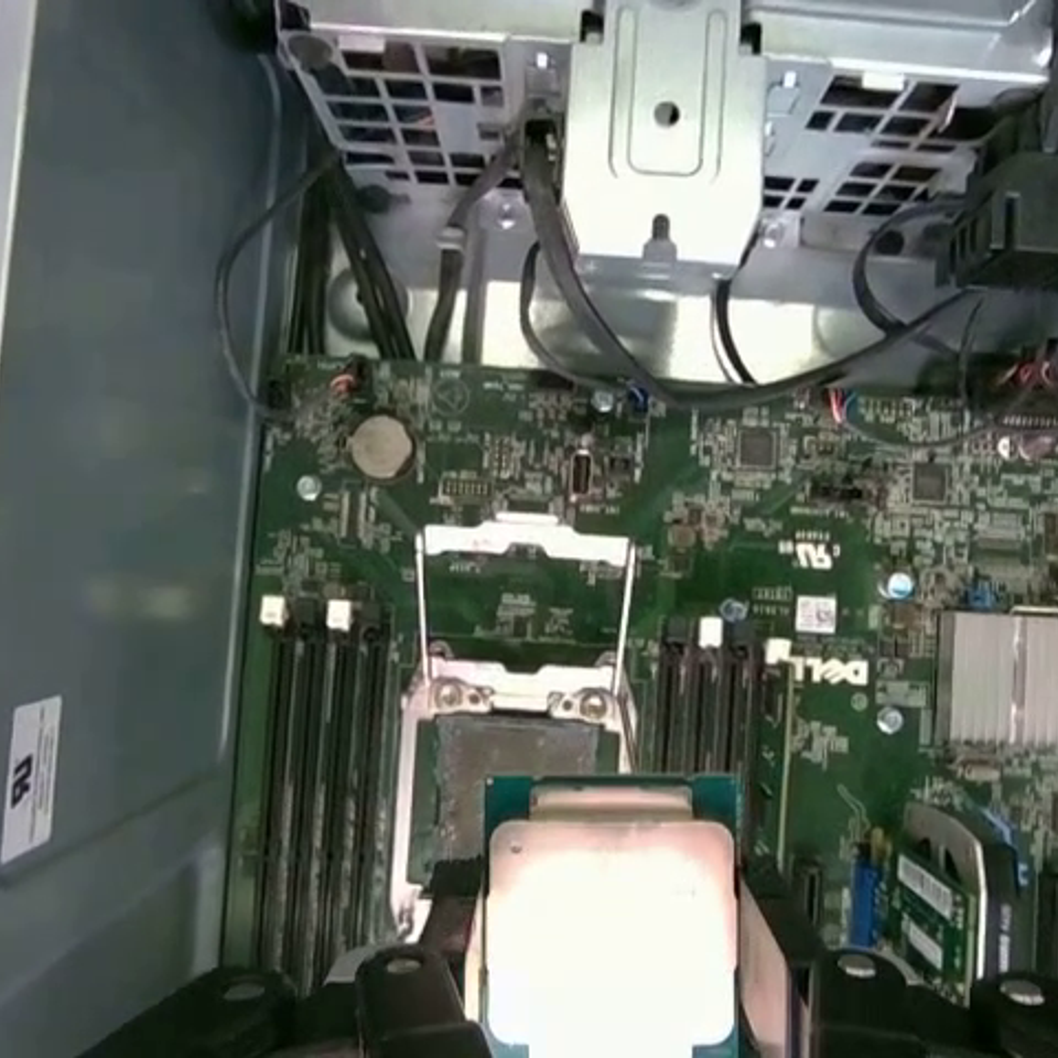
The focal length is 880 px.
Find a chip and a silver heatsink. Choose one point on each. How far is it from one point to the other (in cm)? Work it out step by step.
Chip: at (757, 450), depth ≈ 28.9 cm
Silver heatsink: at (1012, 671), depth ≈ 27.5 cm
Gap across the image ≈ 10.5 cm
Depth gap = 28.9 - 27.5 = 1.4 cm
Straight-line distance = sqrt(gap across the image^2 + depth gap^2) = sqrt(10.5^2 + 1.4^2) = 10.6 cm
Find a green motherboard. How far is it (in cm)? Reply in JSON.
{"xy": [796, 600], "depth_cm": 28.6}
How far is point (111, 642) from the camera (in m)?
0.203
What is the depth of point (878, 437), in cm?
28.8
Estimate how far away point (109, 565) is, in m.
0.200
